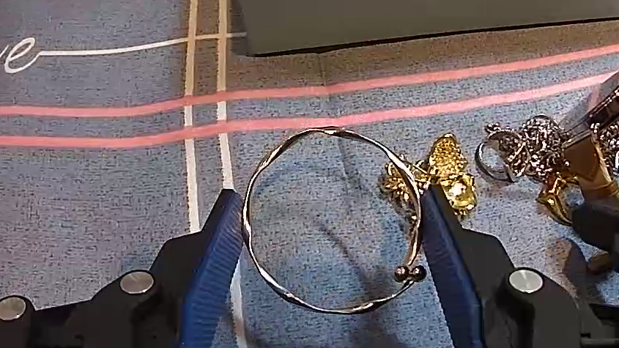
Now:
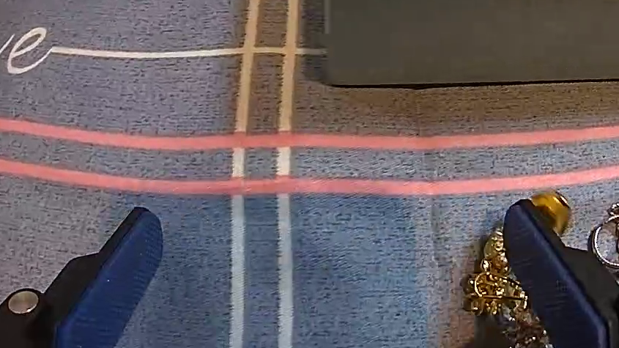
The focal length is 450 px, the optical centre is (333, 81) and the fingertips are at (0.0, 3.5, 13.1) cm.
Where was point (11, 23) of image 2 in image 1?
[4, 38]
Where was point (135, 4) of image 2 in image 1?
[103, 15]
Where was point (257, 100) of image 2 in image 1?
[200, 72]
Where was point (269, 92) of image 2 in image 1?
[208, 65]
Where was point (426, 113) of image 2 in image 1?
[328, 69]
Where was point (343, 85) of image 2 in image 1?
[263, 54]
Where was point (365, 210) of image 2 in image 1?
[285, 141]
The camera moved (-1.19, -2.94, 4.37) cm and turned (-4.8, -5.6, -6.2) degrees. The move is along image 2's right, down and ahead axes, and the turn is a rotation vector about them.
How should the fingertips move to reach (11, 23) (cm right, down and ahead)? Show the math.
Match in image 1: (4, 38)
Lens distortion: too large to triangulate
Estimated depth ≈ 14.4 cm
Right of the camera ≈ -12.8 cm
Down from the camera ≈ -2.3 cm
From the fingertips = (right, down, depth) - fingertips = (-12.8, -2.3, 14.4) - (0.0, 3.5, 13.1) = (-12.8, -5.8, 1.3) cm
Between the fingers? no
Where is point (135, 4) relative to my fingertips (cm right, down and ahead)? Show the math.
Match in image 1: (103, 15)
Lens distortion: too large to triangulate
Estimated depth ≈ 15.1 cm
Right of the camera ≈ -7.2 cm
Down from the camera ≈ -2.8 cm
From the fingertips = (right, down, depth) - fingertips = (-7.2, -2.8, 15.1) - (0.0, 3.5, 13.1) = (-7.2, -6.3, 2.0) cm
Between the fingers? no
